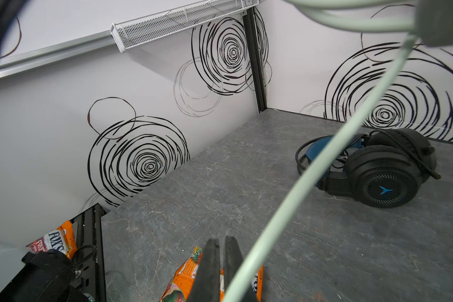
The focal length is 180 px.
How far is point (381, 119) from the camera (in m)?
0.507
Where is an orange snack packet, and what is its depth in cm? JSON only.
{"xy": [59, 240], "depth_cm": 43.2}
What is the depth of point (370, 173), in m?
0.287
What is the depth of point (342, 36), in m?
0.500
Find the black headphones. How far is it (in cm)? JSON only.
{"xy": [383, 173], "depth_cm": 27.9}
